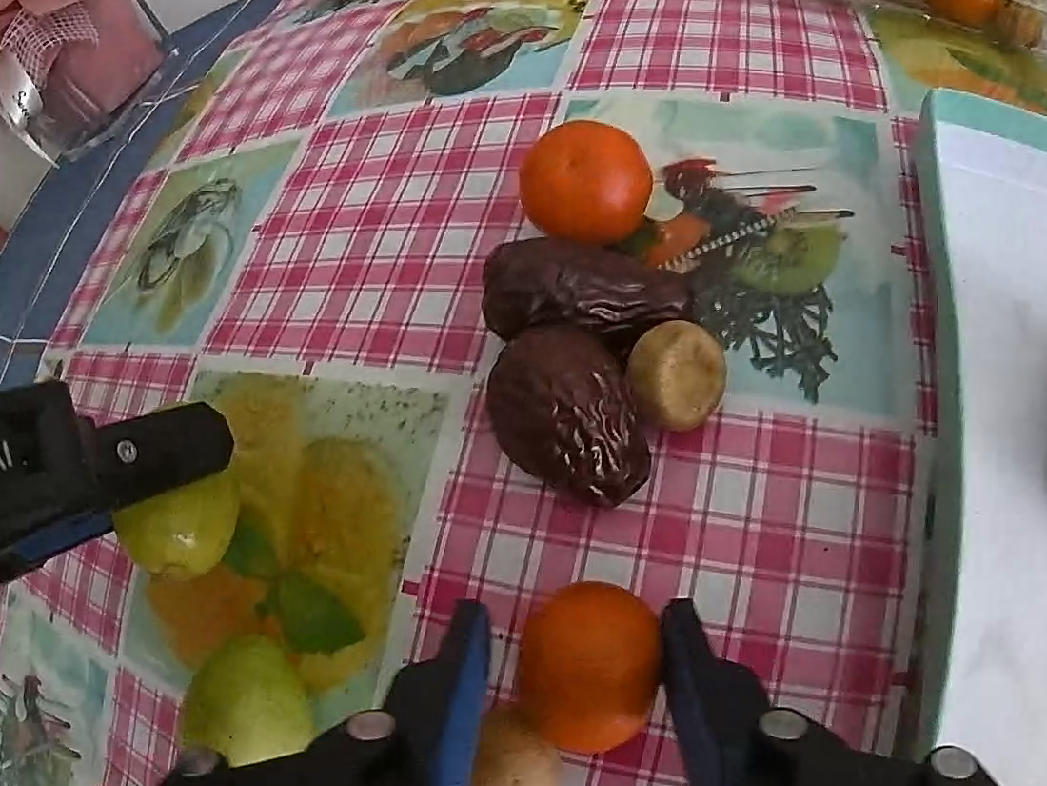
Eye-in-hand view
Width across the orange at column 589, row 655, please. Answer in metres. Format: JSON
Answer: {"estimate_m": 0.028}
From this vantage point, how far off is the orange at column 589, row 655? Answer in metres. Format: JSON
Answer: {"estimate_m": 0.106}
